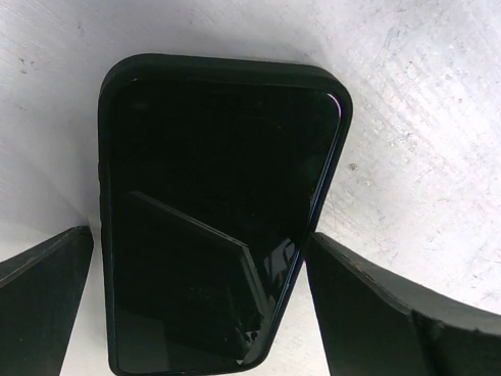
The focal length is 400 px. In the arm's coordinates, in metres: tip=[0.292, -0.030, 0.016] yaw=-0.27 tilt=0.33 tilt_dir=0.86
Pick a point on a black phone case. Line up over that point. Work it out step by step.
Black phone case: at (217, 219)
Spot straight below the gripper: (196, 238)
Error right in the picture: about 0.007 m
Error up in the picture: about 0.012 m
Picture right, in the arm's axes = (cos(yaw), sin(yaw)) = (cos(-0.27), sin(-0.27)) = (0.964, -0.267)
Picture up, in the arm's axes = (-sin(yaw), cos(yaw)) = (0.267, 0.964)
Move = error right * picture right + error up * picture up = 0.007 * (0.964, -0.267) + 0.012 * (0.267, 0.964) = (0.010, 0.010) m
Goal = tip + move = (0.292, -0.030) + (0.010, 0.010) = (0.302, -0.020) m
Distance to move = sqrt(0.010^2 + 0.010^2) = 0.014 m
Already lined up (within 0.02 m)? 0.014 < 0.02, so yes
